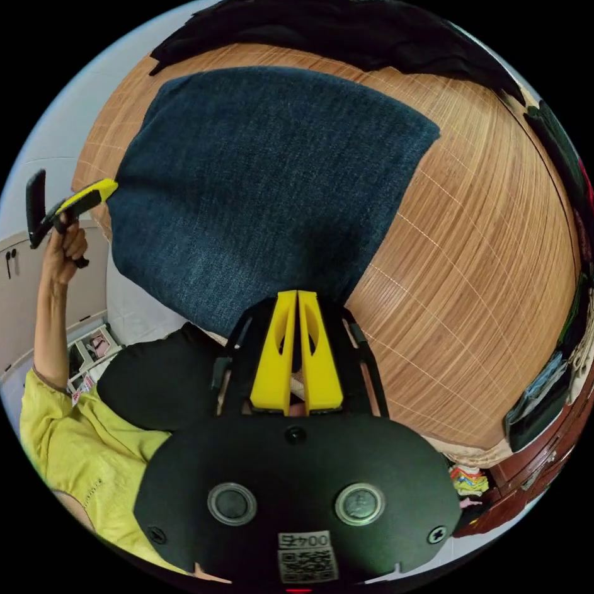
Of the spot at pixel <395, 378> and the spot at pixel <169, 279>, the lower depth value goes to the spot at pixel <169, 279>.
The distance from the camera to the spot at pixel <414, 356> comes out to 24.7 cm.
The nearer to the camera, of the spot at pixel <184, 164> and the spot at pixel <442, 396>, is the spot at pixel <184, 164>.
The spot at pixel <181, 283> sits 20.0 cm from the camera.
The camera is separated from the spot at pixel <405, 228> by 20.6 cm.
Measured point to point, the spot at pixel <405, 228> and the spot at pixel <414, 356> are 20.3 cm apart.
